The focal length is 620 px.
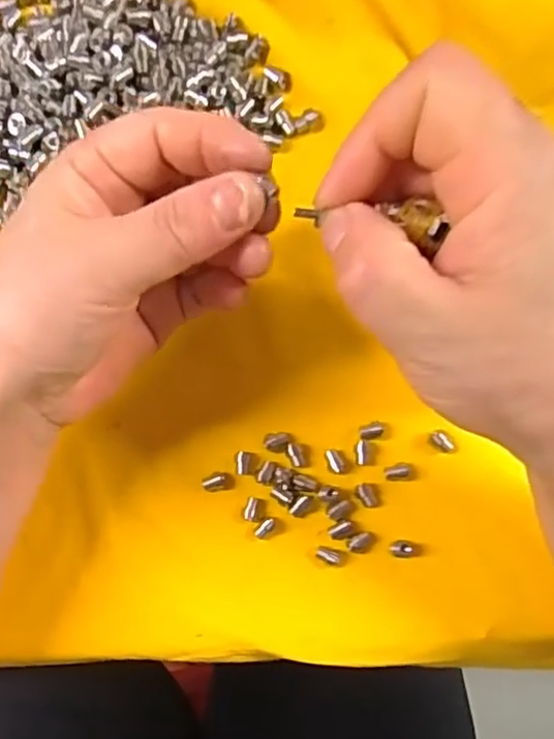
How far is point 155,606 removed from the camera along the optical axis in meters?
0.25

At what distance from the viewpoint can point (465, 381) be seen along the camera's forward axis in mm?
181

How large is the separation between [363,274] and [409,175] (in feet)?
0.12

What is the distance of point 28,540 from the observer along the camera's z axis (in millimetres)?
248

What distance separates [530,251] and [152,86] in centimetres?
18.7

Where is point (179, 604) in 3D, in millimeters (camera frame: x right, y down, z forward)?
(-43, 106, 252)

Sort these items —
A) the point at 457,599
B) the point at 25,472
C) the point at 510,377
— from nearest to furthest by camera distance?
the point at 510,377, the point at 25,472, the point at 457,599

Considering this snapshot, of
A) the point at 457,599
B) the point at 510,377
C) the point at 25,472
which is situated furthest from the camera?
the point at 457,599

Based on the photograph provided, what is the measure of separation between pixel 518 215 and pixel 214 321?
13.4 centimetres

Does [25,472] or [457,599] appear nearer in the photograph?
[25,472]

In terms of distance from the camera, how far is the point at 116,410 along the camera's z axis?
265 mm

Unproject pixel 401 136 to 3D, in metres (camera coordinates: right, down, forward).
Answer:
(0.028, -0.052, 0.183)

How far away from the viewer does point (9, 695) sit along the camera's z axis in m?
0.36

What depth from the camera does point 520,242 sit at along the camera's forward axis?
0.17m

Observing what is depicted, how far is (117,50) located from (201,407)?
0.15 m

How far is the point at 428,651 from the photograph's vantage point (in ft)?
0.86

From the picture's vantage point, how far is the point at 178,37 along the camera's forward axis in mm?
302

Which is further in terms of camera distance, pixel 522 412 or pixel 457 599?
pixel 457 599

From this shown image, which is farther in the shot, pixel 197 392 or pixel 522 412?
pixel 197 392

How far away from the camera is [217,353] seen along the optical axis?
0.28m

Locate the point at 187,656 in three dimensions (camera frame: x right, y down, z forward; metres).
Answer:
(-0.040, 0.131, 0.250)

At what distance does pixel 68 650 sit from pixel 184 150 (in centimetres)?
20.1

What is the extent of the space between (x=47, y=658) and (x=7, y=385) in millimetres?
134
